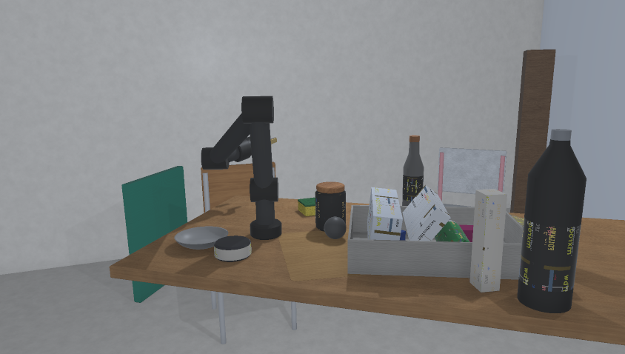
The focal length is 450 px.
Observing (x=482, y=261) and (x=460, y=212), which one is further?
(x=460, y=212)

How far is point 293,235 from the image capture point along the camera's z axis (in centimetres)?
118.0

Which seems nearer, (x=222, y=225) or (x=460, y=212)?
(x=460, y=212)

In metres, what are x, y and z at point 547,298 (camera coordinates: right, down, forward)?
(0.403, 0.208, 0.773)

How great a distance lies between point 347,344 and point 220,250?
4.928 feet

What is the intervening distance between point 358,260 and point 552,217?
14.59 inches

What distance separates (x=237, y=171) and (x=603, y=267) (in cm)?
191.7

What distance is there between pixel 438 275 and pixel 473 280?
0.072 metres

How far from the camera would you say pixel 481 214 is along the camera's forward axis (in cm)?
83.6

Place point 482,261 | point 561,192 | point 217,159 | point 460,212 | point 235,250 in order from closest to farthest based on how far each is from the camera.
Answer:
point 561,192
point 482,261
point 235,250
point 460,212
point 217,159

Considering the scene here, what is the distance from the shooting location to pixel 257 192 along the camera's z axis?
1.127m

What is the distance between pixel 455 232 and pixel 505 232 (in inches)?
7.59

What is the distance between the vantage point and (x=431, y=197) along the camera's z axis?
39.76 inches

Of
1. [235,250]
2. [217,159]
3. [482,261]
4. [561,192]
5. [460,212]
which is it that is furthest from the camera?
[217,159]

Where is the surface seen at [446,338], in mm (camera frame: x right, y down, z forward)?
(693, 833, 2329)

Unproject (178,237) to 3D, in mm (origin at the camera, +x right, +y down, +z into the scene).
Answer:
(-334, 150, 1116)

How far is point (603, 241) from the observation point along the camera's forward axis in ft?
3.614

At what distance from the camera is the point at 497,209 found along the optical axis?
0.821 m

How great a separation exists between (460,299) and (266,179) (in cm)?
52.9

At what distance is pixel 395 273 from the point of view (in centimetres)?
93.1

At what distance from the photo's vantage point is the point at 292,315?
2408 mm

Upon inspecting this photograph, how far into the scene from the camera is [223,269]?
3.191 feet

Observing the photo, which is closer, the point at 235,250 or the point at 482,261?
the point at 482,261
